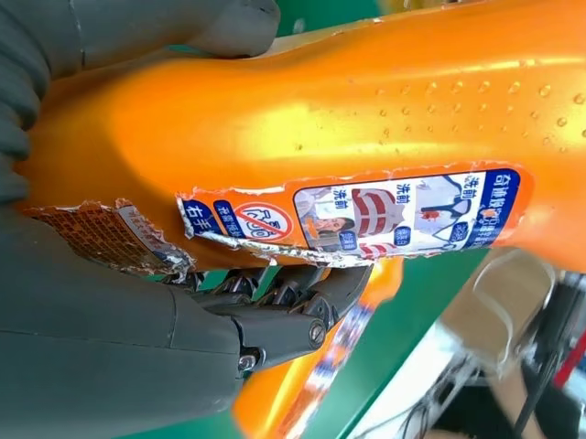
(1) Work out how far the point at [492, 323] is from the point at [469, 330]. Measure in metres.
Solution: approx 0.039 metres
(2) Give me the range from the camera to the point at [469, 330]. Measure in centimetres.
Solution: Looks like 67.0 centimetres.
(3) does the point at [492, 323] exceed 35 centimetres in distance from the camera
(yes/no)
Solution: Yes
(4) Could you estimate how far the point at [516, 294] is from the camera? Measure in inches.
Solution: I'd estimate 25.8 inches.
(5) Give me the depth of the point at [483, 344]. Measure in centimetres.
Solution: I'd say 65.6 centimetres.
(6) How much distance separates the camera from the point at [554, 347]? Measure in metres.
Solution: It's roughly 0.619 metres from the lens.
